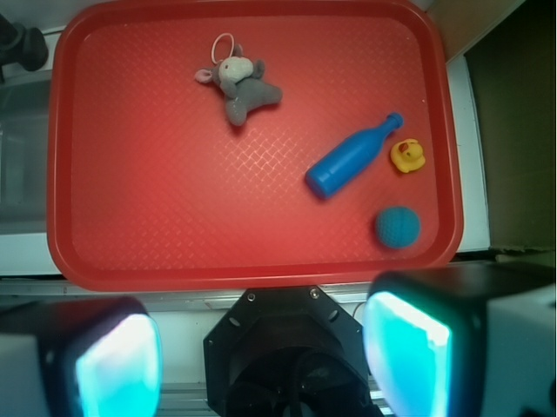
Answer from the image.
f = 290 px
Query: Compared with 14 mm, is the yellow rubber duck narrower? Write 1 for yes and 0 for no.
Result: 0
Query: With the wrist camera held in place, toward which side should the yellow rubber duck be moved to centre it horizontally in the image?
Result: Left
